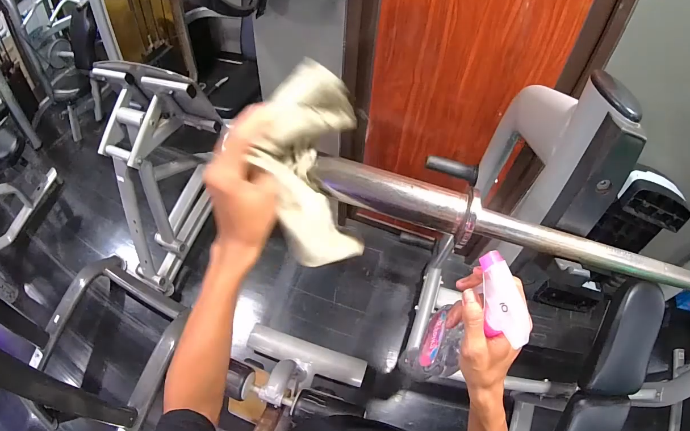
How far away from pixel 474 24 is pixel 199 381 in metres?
0.935

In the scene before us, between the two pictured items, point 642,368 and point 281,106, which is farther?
point 642,368

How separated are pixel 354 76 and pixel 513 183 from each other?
0.663 m

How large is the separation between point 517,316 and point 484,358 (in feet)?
0.173

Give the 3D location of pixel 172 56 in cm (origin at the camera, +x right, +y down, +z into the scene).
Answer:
(-112.8, -97.1, 186.3)

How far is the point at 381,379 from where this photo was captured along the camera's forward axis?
4.429 feet

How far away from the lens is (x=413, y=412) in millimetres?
1284

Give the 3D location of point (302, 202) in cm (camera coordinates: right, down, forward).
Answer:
(-4.4, -1.3, 35.9)

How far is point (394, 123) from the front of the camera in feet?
3.821

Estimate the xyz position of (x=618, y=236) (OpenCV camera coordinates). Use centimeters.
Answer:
(95.8, 10.5, 95.6)

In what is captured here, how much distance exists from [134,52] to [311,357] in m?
1.834

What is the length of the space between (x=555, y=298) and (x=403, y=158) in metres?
0.818

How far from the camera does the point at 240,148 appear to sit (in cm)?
29.5

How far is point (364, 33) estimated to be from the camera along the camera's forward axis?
0.907m

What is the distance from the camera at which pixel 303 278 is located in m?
1.602

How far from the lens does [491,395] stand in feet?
0.953

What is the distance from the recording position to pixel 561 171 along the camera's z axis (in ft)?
1.214

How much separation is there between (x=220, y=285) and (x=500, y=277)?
10.35 inches

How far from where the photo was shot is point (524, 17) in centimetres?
67.7
